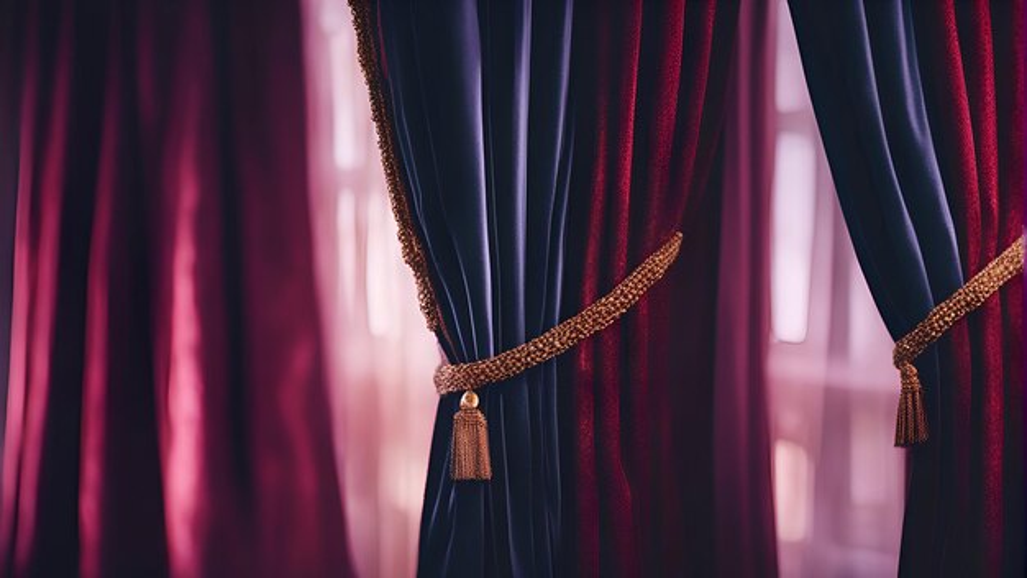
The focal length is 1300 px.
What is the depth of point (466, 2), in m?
1.810
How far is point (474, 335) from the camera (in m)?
1.817
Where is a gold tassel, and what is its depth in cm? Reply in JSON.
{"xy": [470, 440], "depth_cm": 178.8}
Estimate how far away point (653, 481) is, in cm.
192.8
